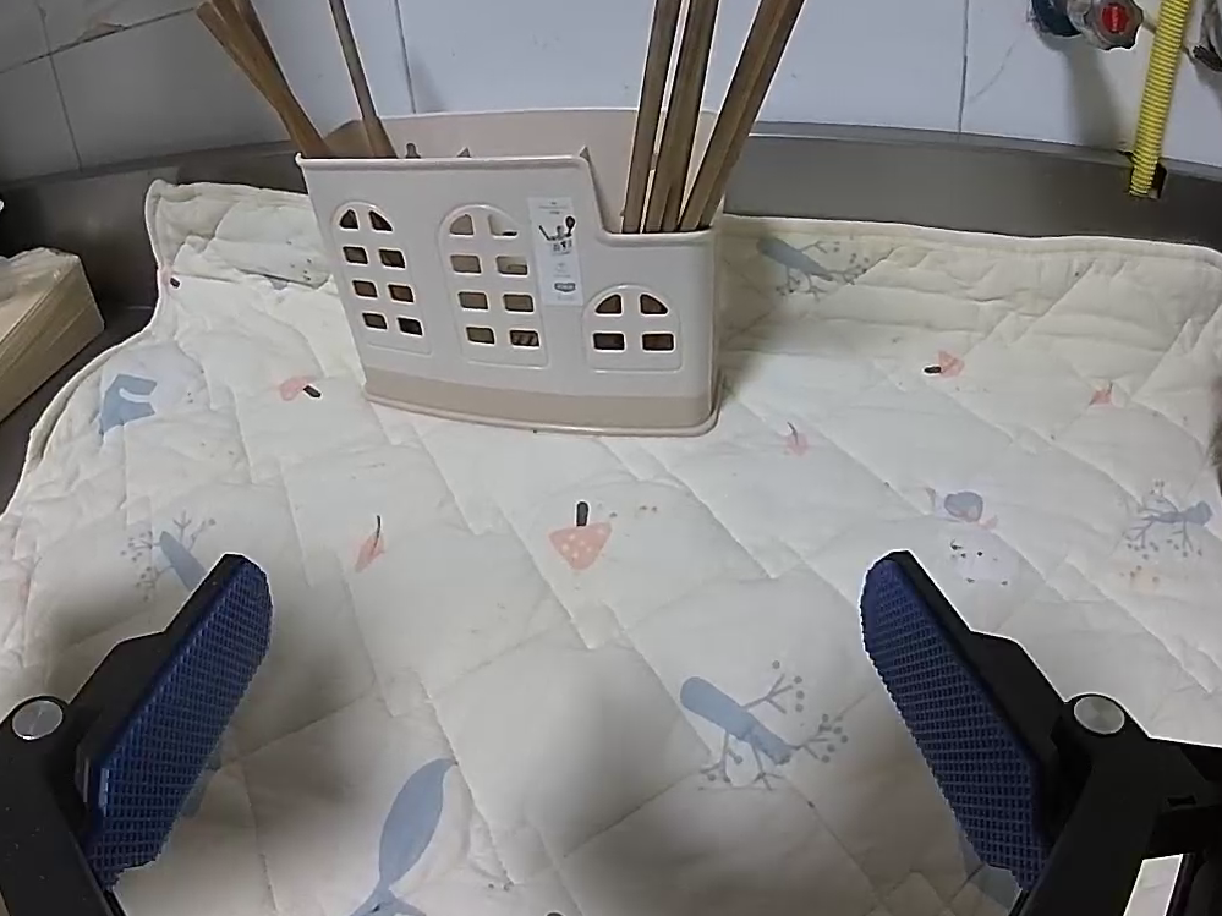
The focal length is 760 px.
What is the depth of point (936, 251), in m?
0.38
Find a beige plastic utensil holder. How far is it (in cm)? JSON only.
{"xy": [491, 290], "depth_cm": 33.8}
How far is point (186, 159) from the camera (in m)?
0.49
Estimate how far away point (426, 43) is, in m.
0.42
